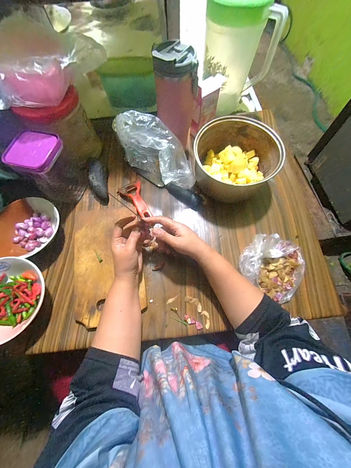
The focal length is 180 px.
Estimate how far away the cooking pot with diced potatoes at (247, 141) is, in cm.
48.3
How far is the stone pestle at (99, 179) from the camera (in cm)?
50.8
